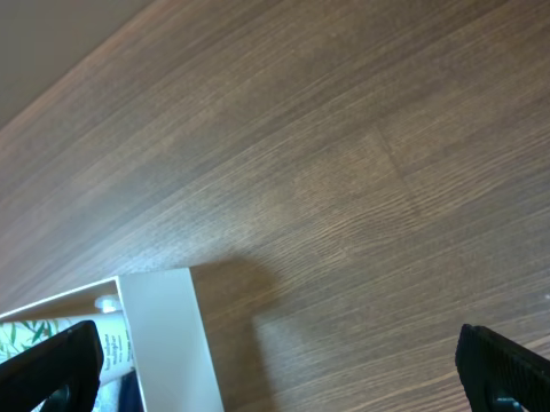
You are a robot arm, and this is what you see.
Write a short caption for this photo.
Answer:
Open box on a wood-grain surface
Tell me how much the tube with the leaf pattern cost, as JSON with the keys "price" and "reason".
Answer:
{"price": null, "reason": "The photo doesn't show what it cost."}
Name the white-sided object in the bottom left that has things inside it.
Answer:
An open box
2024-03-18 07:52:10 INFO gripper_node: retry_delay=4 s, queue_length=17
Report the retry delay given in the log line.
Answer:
The retry delay is 4 s.
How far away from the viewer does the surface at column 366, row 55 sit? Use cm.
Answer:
35.6 cm.
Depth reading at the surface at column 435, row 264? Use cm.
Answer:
31.7 cm.
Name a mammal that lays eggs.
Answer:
The platypus is a mammal that lays eggs.
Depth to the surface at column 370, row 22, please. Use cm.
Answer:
35.7 cm.
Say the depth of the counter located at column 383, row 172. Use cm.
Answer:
34.0 cm.
